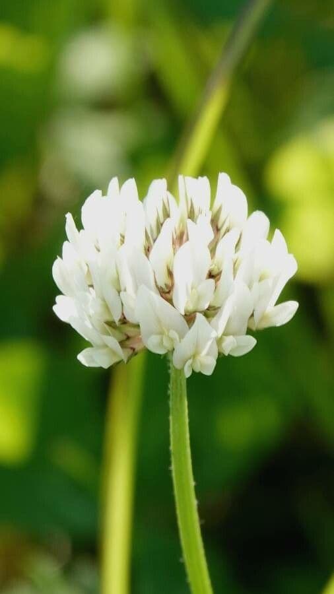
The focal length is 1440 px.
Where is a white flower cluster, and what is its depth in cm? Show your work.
Position in the image: (171, 274)
Edges: (55, 278), (296, 268)
Apparent span = √((296 − 55)² + (278 − 268)²) = 241 px
True span ≈ 2.1 cm
Distance = focal length × true span / apparent span = 1440 × 2.1 / 241 = 12.5 cm
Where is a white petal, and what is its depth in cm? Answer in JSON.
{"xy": [190, 275], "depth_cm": 12.3}
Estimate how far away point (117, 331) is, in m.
0.130
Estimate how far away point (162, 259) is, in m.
0.126
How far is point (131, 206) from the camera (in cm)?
12.9
